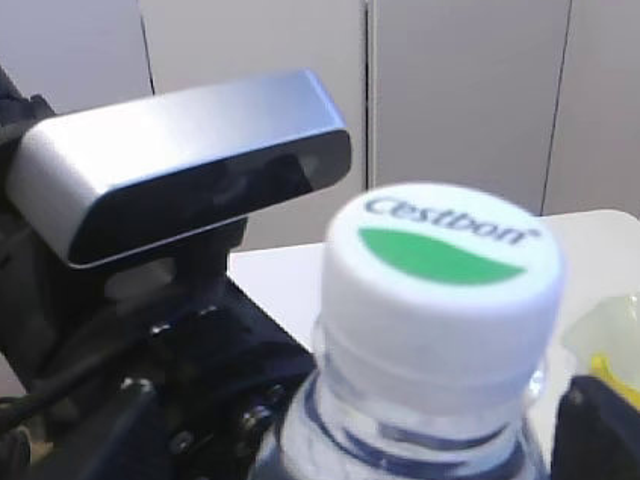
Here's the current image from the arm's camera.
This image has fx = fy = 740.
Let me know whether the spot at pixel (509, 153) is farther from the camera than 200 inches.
no

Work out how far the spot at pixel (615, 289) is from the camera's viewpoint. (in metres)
Depth: 0.762 metres.

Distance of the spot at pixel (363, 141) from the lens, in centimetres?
147.0 centimetres.

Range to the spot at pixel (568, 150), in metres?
Its depth is about 1.587 metres.

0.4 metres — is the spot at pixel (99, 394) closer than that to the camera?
yes

